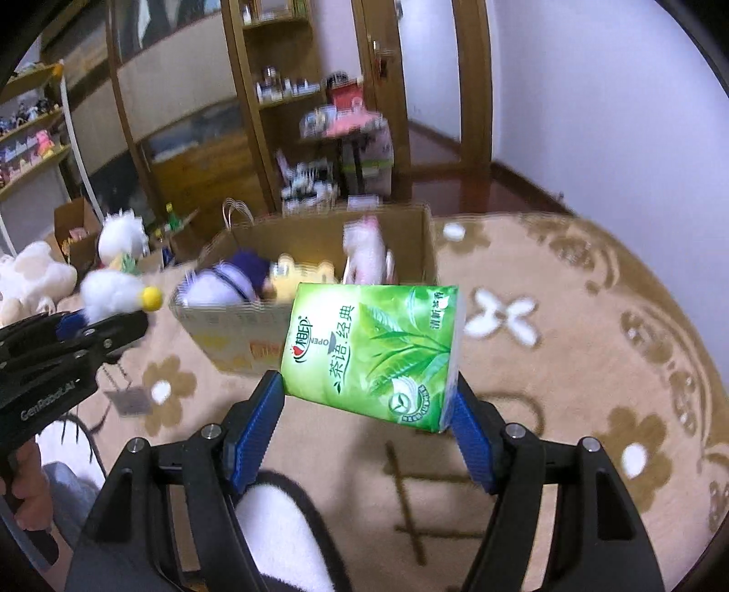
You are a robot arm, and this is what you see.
Input: Reading the objects left to right like words in a sentence, does the white-haired small plush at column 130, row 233 come before or after the green packet at column 368, row 350?
Output: before
Input: Cutting the photo along a vertical line between the green packet at column 368, row 350 and the white-haired small plush, which half, right or left, would the white-haired small plush end up in?
Output: left
Input: In standard image coordinates, is the x value of the cardboard box at column 241, row 338 greater than half the image width?
Output: no
Input: Where would the cardboard box at column 241, row 338 land, bottom or top, once the image is given a quarter-turn counterclockwise?
Output: bottom
